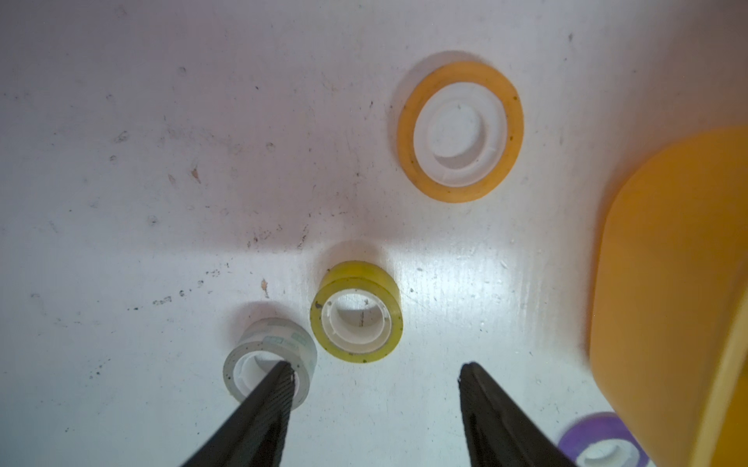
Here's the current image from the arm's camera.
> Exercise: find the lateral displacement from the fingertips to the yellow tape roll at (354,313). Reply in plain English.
Should be 0.4 inches to the left.
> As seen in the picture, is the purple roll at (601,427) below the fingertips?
Yes.
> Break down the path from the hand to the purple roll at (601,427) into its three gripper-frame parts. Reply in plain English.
Shift 5.6 inches to the right, 3.5 inches down and 1.2 inches forward.
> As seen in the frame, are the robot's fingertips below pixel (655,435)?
No.
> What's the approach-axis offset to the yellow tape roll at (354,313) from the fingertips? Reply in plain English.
2.0 inches.
